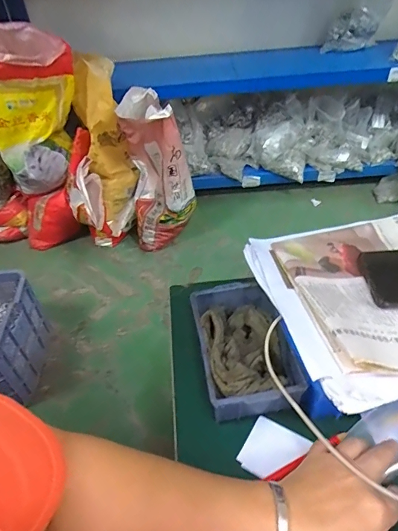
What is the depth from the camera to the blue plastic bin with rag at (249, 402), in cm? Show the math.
Edge pixels: (234, 281), (263, 414)
Actual span across the line of sight: about 15.2 cm
Span in the image = sqrt((263 - 234)^2 + (414 - 281)^2) = 136 px
Focal length: about 390 px
Distance = focal length * actual span / span in the image = 390 * 15.2 / 136 = 43.6 cm
